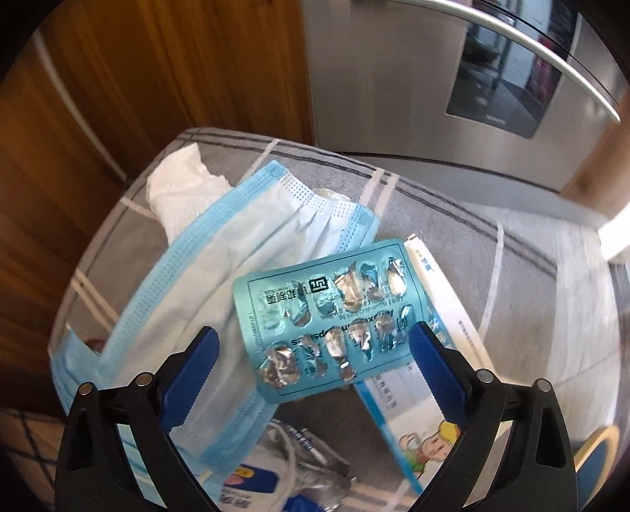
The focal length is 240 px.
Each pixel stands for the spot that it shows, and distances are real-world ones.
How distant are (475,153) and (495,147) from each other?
4.3 centimetres

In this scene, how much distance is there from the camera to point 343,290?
12.1 cm

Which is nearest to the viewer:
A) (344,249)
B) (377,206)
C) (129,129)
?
(344,249)

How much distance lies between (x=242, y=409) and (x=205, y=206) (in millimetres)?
128

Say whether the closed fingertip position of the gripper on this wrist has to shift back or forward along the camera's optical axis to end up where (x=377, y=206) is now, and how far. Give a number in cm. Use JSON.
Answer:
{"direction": "forward", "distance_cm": 6.6}

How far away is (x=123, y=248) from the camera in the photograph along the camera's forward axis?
20.6cm

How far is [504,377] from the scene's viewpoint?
0.423 ft

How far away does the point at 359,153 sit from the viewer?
1.294ft

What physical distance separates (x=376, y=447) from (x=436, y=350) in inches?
3.94

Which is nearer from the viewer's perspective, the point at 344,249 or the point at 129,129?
the point at 344,249

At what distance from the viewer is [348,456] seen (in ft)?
0.405

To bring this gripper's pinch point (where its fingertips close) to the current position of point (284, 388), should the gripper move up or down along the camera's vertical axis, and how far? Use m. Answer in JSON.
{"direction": "down", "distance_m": 0.027}

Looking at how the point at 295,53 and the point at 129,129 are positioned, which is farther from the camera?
the point at 129,129

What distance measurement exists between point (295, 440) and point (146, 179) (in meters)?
0.323

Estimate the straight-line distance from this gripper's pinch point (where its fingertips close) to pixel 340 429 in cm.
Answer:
7.8

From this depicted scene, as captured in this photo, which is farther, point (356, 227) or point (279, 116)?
point (279, 116)

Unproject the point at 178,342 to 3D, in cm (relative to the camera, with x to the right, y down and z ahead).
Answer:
(-6.9, 4.1, 10.3)

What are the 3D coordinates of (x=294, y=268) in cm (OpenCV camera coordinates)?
(-1.1, 0.4, 12.1)

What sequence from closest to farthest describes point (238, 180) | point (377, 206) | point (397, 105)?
point (377, 206) → point (238, 180) → point (397, 105)

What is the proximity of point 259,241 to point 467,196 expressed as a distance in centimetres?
51.0

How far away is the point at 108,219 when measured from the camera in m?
0.225

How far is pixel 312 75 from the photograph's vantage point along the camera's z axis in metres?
0.261

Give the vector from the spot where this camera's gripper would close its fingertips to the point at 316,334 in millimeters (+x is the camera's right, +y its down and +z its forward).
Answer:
(-1, -1, -16)

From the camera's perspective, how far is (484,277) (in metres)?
0.163

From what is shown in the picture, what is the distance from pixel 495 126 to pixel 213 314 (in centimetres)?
46.0

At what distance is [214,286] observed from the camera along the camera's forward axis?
0.115m

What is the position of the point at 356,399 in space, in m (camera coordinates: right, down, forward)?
(0.028, 0.092, 0.141)
